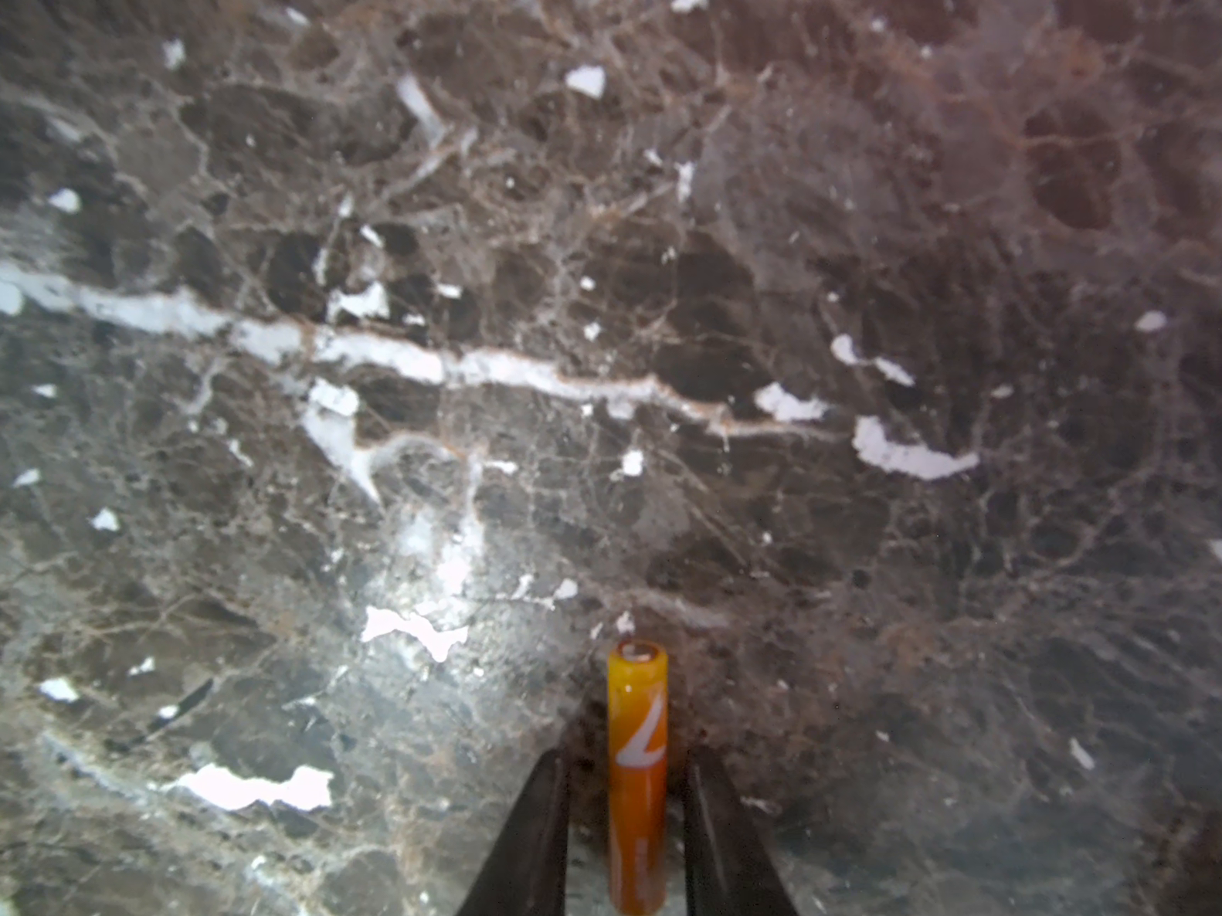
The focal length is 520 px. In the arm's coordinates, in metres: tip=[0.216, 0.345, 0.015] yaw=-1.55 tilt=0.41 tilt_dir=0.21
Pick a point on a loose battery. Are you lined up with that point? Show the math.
Loose battery: at (638, 785)
Where the gripper would land: (616, 776)
Offset right in the image ≈ 0.004 m
Offset up in the image ≈ 0.001 m
Image right, in the arm's axes = (cos(yaw), sin(yaw)) = (cos(-1.55), sin(-1.55)) = (0.021, -1.000)
Image up, in the arm's axes = (-sin(yaw), cos(yaw)) = (1.000, 0.021)
Move = offset right * image right + offset up * image up = 0.004 * (0.021, -1.000) + 0.001 * (1.000, 0.021) = (0.001, -0.004) m
Goal = tip + move = (0.216, 0.345) + (0.001, -0.004) = (0.217, 0.341) m
Length of the move = sqrt(0.001^2 + (-0.004)^2) = 0.004 m
Lined up (within 0.02 m)? 0.004 < 0.02, so yes
